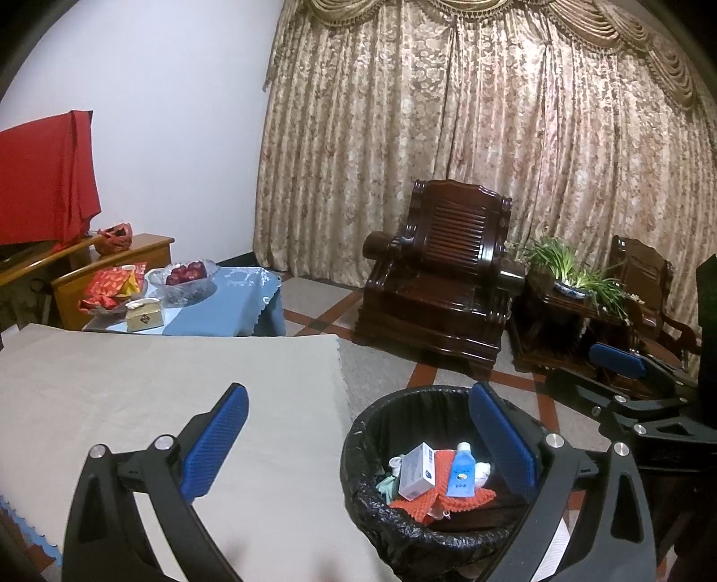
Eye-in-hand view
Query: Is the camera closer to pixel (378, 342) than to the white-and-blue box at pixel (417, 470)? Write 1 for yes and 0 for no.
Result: 0
